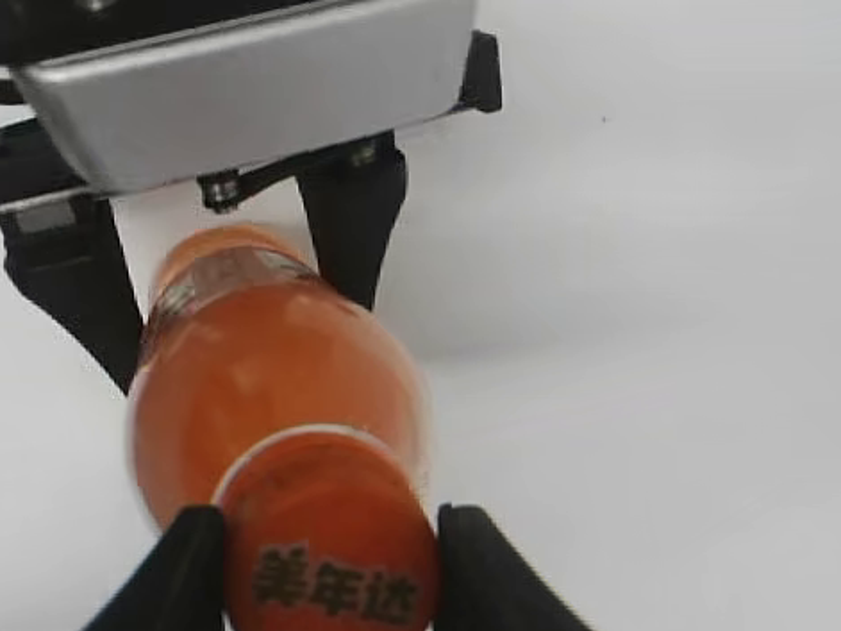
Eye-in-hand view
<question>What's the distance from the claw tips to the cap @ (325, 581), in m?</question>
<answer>The distance separating the cap @ (325, 581) from the fingertips is 0.015 m.</answer>
